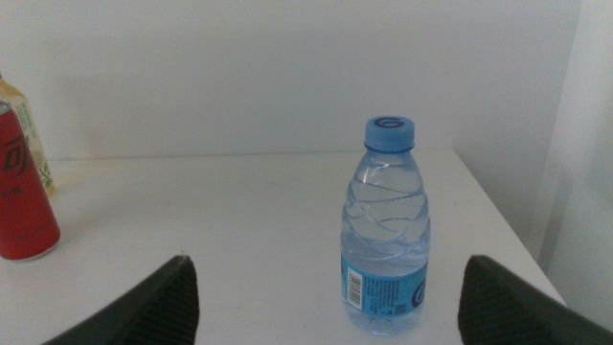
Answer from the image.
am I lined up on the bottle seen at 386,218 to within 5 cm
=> no
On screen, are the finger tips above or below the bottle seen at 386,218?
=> The finger tips appear below the bottle seen at 386,218 in the camera image.
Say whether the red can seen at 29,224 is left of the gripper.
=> yes
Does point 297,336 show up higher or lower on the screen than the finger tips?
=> In the image, point 297,336 appears lower than the finger tips.
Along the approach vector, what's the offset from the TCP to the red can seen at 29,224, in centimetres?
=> 27.7 cm more.
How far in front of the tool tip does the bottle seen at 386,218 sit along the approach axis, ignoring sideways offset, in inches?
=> Roughly 5.9 in ahead of the tips.
